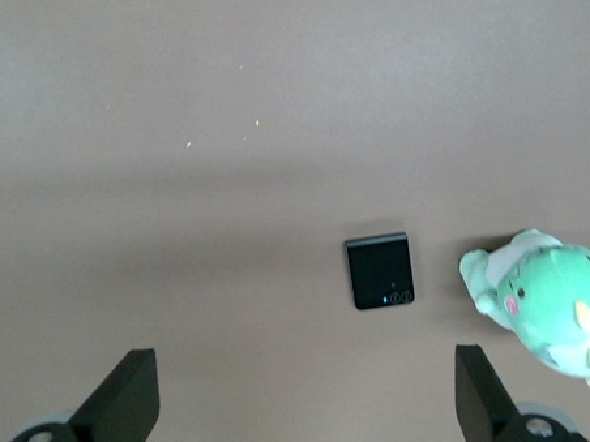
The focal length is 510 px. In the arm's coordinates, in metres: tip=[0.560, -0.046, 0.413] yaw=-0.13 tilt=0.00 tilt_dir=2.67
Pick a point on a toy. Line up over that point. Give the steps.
Toy: at (547, 288)
Spot straight below the gripper: (327, 183)
Error right in the picture ~ 0.183 m
Error up in the picture ~ -0.069 m
Picture right, in the arm's axes = (cos(yaw), sin(yaw)) = (cos(-0.13), sin(-0.13)) = (0.992, -0.130)
Picture up, in the arm's axes = (-sin(yaw), cos(yaw)) = (0.130, 0.992)
Move = error right * picture right + error up * picture up = 0.183 * (0.992, -0.130) + (-0.069) * (0.130, 0.992) = (0.173, -0.092) m
Target = tip + move = (0.560, -0.046) + (0.173, -0.092) = (0.733, -0.138) m
Length of the move = sqrt(0.173**2 + (-0.092)**2) = 0.196 m
Lined up to begin with (within 0.02 m)? 0.196 >= 0.02, so no
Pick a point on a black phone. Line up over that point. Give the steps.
Black phone: at (379, 258)
Spot straight below the gripper: (327, 183)
Error right in the picture ~ 0.058 m
Error up in the picture ~ -0.087 m
Picture right, in the arm's axes = (cos(yaw), sin(yaw)) = (cos(-0.13), sin(-0.13)) = (0.992, -0.130)
Picture up, in the arm's axes = (-sin(yaw), cos(yaw)) = (0.130, 0.992)
Move = error right * picture right + error up * picture up = 0.058 * (0.992, -0.130) + (-0.087) * (0.130, 0.992) = (0.046, -0.094) m
Target = tip + move = (0.560, -0.046) + (0.046, -0.094) = (0.606, -0.140) m
Length of the move = sqrt(0.046**2 + (-0.094)**2) = 0.105 m
Lined up to begin with (within 0.02 m)? 0.105 >= 0.02, so no
